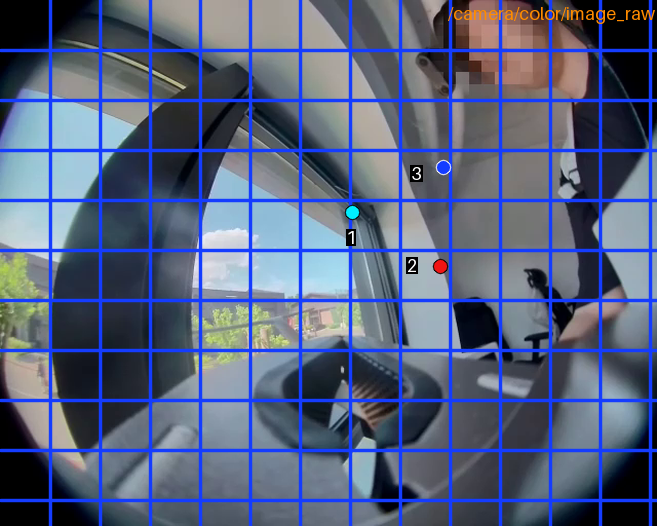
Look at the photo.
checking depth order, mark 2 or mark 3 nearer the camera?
mark 2
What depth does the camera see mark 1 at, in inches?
30.3 inches
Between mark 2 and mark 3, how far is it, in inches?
31.9 inches
